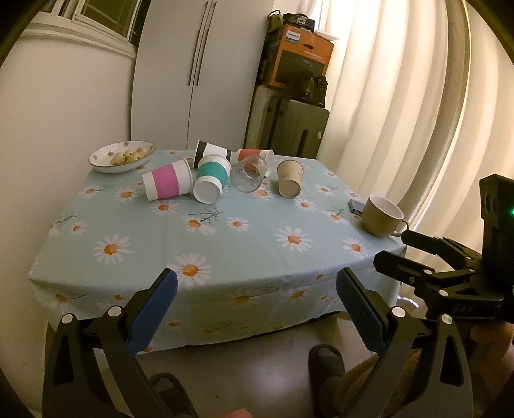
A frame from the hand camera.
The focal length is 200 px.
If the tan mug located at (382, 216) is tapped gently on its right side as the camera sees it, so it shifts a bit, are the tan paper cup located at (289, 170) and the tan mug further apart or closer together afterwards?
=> closer together
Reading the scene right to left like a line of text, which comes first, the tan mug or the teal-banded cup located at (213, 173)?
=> the tan mug
